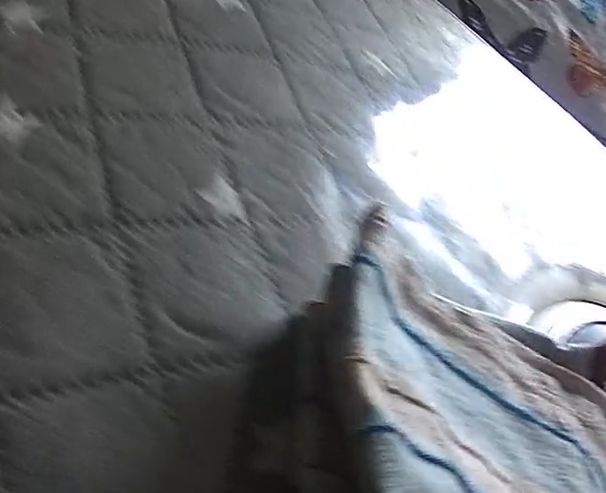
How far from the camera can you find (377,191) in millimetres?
309

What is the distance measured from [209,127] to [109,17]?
0.080 m

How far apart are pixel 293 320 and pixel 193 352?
0.142 ft

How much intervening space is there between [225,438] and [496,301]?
17.0cm

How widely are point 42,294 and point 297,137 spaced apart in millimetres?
150

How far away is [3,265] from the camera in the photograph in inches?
7.32

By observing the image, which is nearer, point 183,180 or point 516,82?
point 183,180

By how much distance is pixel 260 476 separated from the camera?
0.186 metres

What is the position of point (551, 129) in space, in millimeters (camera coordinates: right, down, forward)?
(194, -99, 496)

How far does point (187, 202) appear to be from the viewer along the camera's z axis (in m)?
0.241

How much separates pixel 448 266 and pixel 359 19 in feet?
0.668

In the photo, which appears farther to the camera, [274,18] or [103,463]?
[274,18]

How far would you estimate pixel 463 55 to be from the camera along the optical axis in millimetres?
486

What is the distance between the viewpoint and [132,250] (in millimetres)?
215

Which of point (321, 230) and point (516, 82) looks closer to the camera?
point (321, 230)

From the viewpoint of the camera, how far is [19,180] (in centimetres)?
20.8

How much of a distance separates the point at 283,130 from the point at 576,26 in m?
1.327

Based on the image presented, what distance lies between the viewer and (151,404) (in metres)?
0.183

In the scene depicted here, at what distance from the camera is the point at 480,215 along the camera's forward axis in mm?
349

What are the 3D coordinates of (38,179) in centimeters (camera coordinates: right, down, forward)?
(-9.0, -2.6, 21.3)

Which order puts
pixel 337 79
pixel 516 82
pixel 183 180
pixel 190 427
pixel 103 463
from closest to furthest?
pixel 103 463 < pixel 190 427 < pixel 183 180 < pixel 337 79 < pixel 516 82

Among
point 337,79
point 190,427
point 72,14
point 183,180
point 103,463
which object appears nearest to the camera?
point 103,463

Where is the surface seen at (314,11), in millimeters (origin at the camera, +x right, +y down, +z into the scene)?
(4, -148, 395)
